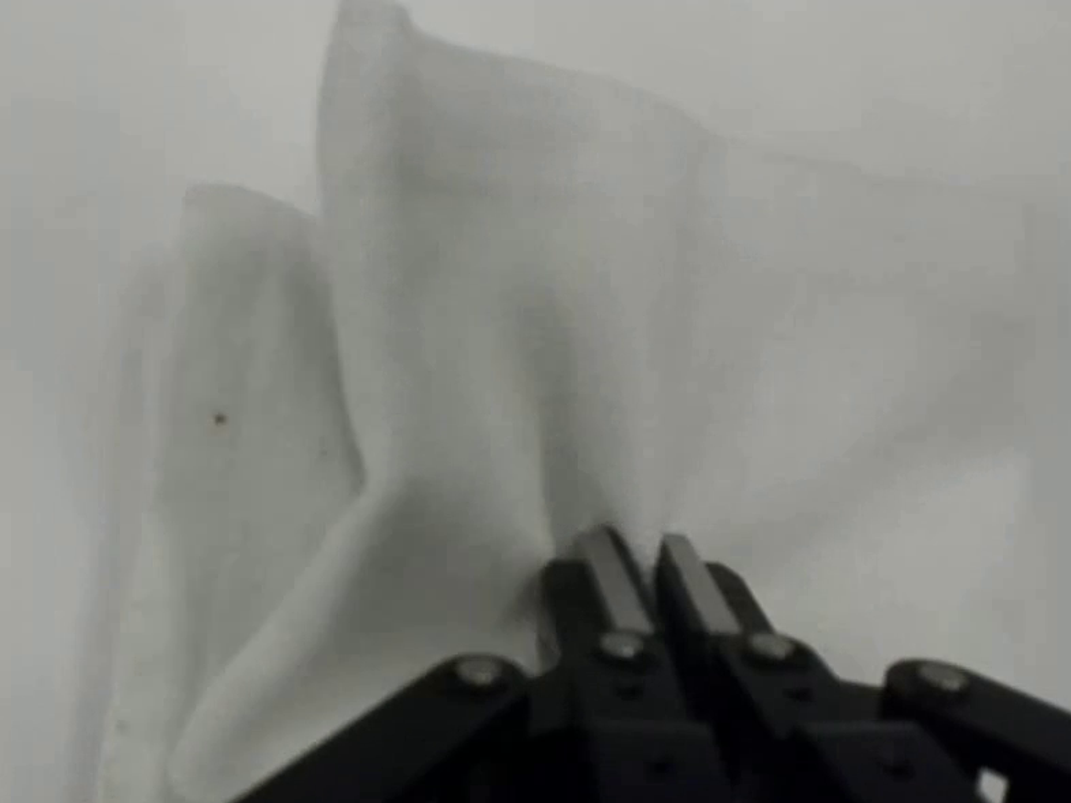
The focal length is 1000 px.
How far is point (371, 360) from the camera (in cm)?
16.3
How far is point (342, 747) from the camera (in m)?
0.106
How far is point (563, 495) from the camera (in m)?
0.163
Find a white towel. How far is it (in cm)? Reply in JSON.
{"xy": [601, 318], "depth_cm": 16.4}
